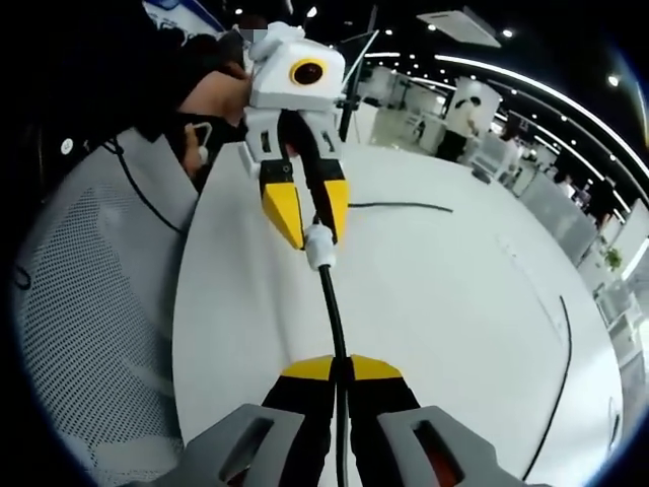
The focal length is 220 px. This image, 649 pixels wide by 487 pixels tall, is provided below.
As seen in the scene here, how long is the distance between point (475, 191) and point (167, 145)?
0.809 metres

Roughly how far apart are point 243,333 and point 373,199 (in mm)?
308

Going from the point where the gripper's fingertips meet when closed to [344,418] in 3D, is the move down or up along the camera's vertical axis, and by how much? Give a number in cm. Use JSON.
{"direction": "down", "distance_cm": 3.3}

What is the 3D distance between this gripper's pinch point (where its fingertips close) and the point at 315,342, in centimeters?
6.4

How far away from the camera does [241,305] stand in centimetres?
19.3

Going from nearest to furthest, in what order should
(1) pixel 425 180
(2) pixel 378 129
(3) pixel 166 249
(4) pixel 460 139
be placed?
(3) pixel 166 249, (1) pixel 425 180, (4) pixel 460 139, (2) pixel 378 129

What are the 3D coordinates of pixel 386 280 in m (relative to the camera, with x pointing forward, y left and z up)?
(0.249, -0.064, -0.035)

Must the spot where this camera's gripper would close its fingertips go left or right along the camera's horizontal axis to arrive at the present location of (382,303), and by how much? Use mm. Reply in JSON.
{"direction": "right", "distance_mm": 50}

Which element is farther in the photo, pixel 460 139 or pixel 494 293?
pixel 460 139

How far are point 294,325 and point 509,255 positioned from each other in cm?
45.9

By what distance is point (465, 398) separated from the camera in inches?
5.94

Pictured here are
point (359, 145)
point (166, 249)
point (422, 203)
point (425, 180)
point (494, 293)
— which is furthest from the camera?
point (359, 145)

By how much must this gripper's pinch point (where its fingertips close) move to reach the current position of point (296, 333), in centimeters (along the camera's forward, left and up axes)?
(6.0, 3.7, -1.4)

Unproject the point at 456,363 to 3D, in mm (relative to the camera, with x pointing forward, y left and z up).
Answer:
(180, -134, -122)

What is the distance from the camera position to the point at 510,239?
406 mm

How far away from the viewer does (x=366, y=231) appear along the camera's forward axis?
307mm

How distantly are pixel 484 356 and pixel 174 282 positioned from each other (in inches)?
15.26

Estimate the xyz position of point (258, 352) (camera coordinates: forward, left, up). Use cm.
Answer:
(16.4, 6.5, -8.8)

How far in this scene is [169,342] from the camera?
0.165 metres

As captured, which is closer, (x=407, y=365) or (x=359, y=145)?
(x=407, y=365)

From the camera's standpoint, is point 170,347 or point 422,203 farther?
point 422,203

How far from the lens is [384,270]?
260 millimetres

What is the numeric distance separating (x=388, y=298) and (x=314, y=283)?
8.4 cm

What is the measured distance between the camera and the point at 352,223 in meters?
0.315

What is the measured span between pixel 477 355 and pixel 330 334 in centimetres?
17.8

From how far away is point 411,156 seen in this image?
647 mm

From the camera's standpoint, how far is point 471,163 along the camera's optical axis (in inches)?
91.99
